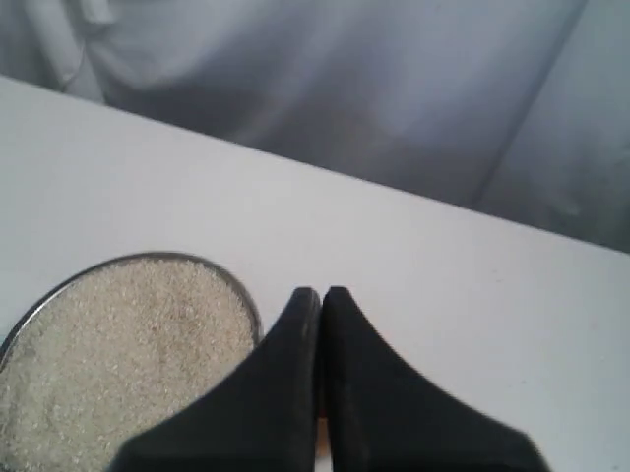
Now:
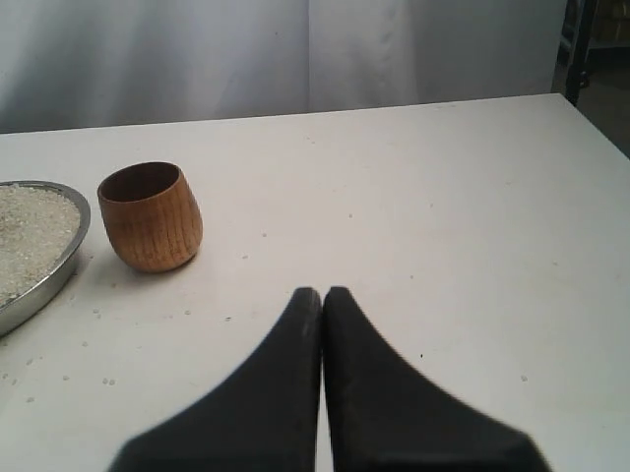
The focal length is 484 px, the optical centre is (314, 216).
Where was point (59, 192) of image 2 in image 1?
[239, 292]
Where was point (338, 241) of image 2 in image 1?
out of view
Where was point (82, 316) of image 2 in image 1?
out of view
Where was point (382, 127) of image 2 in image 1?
[591, 283]
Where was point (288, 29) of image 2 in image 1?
[514, 84]
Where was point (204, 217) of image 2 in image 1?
hidden
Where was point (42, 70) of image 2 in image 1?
[237, 47]
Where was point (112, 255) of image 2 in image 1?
hidden
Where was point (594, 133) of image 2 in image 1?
out of view
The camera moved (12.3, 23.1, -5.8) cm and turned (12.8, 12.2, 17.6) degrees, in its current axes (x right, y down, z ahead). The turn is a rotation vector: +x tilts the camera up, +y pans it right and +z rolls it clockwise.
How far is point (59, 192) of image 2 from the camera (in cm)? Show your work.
In image 1: (239, 292)
Lens distortion: small
Corrected for the turn = (239, 292) rotated by (-12.8, -12.2, -17.6) degrees = (169, 454)
Shift in y = 454 - 192 = 262 px
Pixels from centre = 454 - 216 = 238 px
Depth = (focal length * move down - pixels from centre * move ahead) / shift = (484 * 23.1 - 238 * (-5.8)) / 262 = (11180.4 - (-1380.4)) / 262 = 12560.8 / 262 = 47.9 cm
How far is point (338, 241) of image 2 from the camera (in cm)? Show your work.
In image 1: out of view, so can't triangulate
Depth by eye ≈ 43.3 cm
